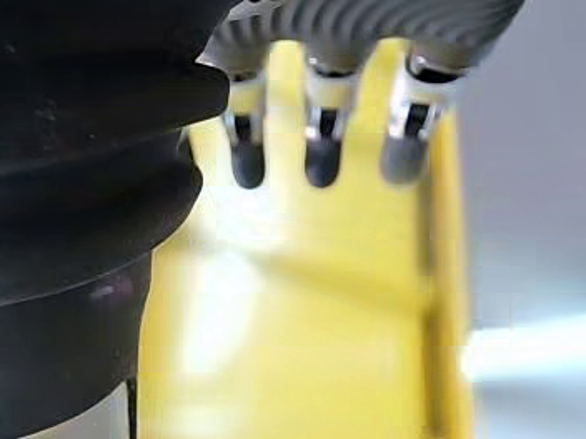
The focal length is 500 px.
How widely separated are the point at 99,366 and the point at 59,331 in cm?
1.3

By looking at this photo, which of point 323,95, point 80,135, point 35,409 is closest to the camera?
point 80,135

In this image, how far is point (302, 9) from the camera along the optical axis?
0.096 m

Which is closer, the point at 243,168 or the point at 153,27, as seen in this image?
the point at 153,27

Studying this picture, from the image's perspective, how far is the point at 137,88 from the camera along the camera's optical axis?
60 mm

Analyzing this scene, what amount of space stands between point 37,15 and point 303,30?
6.7 centimetres

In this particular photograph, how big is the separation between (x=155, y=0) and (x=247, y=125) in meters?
0.108

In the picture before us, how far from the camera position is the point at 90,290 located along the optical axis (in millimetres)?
73

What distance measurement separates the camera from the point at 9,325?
0.068m

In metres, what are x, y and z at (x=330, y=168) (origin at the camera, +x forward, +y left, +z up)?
(0.187, -0.013, 0.018)

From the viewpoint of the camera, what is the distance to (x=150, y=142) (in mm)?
69

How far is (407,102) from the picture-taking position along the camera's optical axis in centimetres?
15.5

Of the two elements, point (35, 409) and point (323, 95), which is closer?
point (35, 409)

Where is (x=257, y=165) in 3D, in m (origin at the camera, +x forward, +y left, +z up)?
(0.180, 0.013, 0.019)

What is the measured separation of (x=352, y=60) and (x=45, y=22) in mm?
91

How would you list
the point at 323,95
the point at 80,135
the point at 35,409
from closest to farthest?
the point at 80,135, the point at 35,409, the point at 323,95

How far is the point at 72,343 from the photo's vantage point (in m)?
0.076

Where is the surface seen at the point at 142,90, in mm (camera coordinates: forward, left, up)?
(60, 18, 16)

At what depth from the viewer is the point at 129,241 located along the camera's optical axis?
69 mm

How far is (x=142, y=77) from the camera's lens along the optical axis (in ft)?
0.198
